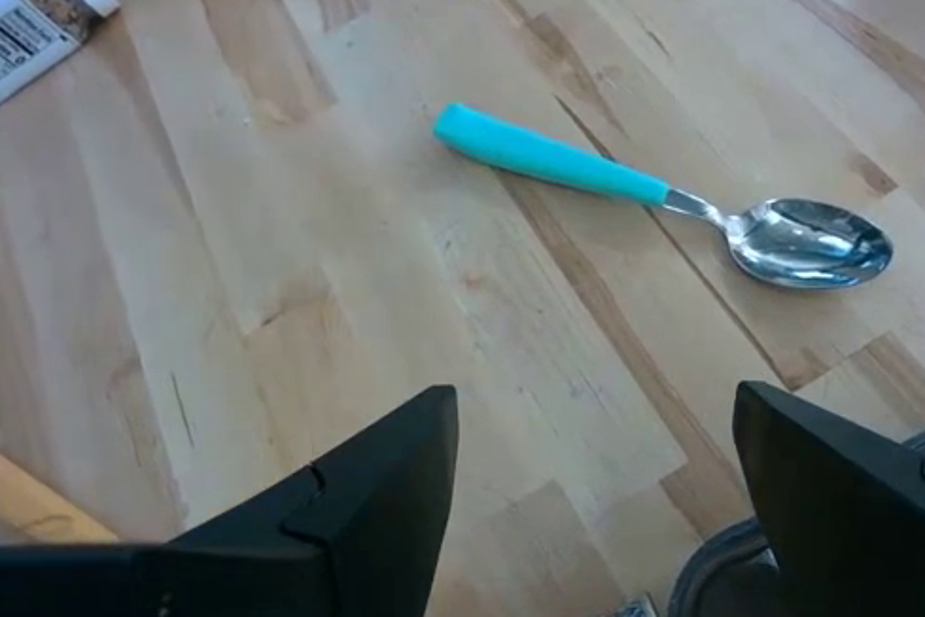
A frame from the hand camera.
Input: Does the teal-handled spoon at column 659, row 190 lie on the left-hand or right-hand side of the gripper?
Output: right
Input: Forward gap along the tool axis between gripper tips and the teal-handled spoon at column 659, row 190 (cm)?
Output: 15.2
